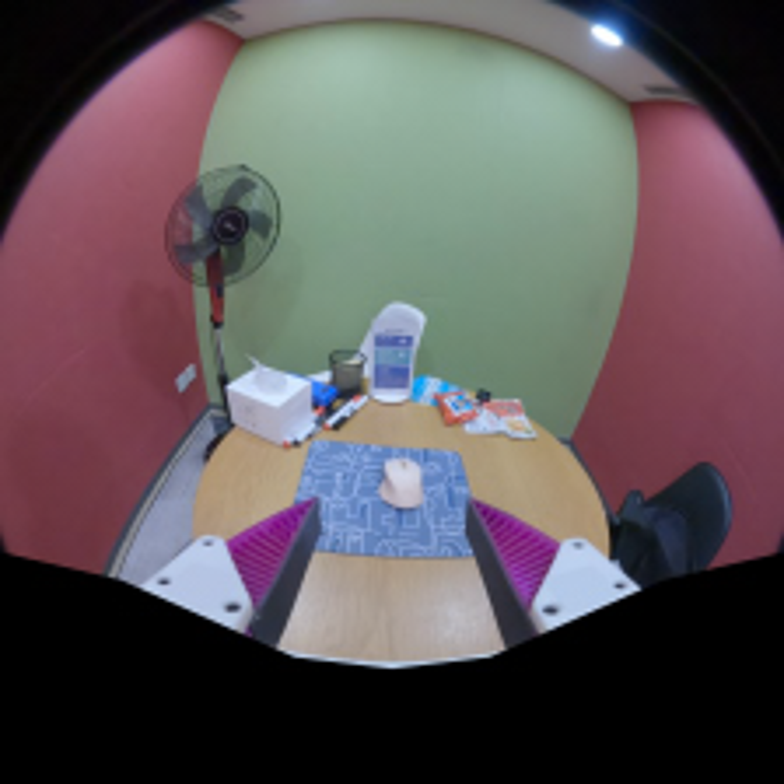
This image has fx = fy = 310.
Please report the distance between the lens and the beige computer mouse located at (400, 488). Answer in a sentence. The depth of the beige computer mouse located at (400, 488) is 47.5 cm.
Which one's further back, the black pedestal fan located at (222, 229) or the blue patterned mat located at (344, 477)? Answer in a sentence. Given the black pedestal fan located at (222, 229) and the blue patterned mat located at (344, 477), the farther one from the lens is the black pedestal fan.
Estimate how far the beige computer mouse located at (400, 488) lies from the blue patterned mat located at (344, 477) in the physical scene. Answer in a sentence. The beige computer mouse located at (400, 488) lies at a distance from the blue patterned mat located at (344, 477) of about 10.9 cm.
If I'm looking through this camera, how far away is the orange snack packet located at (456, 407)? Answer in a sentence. The orange snack packet located at (456, 407) lies at roughly 72.7 cm from the camera.
